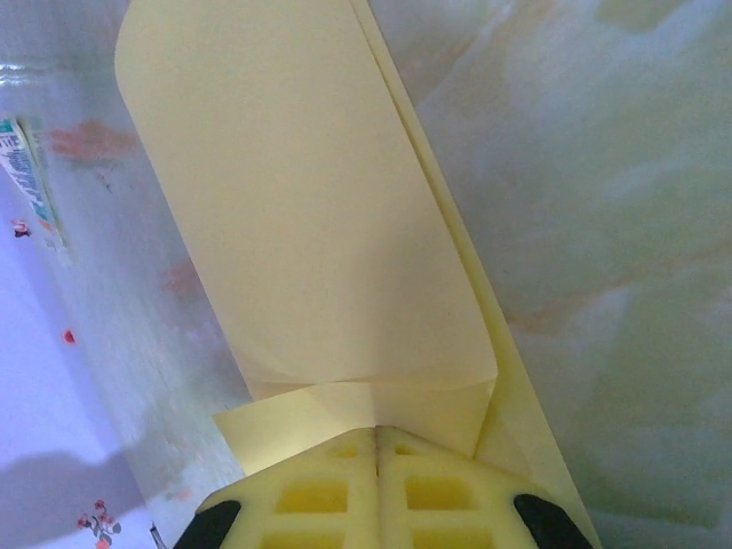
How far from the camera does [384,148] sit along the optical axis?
0.221 feet

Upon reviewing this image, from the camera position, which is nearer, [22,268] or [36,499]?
[36,499]

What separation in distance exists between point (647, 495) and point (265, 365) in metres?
0.096

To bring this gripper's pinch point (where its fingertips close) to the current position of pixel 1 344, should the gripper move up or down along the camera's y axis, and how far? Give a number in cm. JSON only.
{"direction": "down", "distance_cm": 6.1}

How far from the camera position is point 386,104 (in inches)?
2.54

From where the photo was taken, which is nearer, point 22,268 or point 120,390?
point 120,390

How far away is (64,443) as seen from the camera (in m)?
0.631

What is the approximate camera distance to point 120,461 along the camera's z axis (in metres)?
0.664

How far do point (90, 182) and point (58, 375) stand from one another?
0.562 metres

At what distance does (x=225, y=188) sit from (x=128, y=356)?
24.5 cm

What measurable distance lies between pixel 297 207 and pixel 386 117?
0.099ft

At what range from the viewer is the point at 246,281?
117mm

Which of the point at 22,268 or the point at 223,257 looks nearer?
the point at 223,257

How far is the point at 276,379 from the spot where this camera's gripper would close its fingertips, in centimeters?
4.3

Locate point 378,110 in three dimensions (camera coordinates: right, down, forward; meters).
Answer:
(0.001, -0.024, 0.066)

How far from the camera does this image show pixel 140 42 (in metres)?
0.117

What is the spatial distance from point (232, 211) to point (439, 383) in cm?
6.7

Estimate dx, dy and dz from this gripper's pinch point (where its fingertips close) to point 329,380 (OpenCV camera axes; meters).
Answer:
(-0.011, -0.012, 0.009)

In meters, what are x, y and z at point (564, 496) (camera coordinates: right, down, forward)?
(0.028, 0.032, 0.064)

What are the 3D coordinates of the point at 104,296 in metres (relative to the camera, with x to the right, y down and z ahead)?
(-0.179, 0.015, 0.299)

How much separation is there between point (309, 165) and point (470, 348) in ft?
0.141

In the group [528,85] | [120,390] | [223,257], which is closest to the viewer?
[528,85]

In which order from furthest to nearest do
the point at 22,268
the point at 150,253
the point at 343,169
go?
1. the point at 22,268
2. the point at 150,253
3. the point at 343,169

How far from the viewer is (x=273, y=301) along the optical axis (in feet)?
0.358

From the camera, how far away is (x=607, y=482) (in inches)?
2.27

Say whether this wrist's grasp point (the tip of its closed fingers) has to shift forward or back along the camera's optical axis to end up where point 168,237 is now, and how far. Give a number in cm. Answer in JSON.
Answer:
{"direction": "forward", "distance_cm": 6.5}

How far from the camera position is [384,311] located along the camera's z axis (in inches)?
3.12
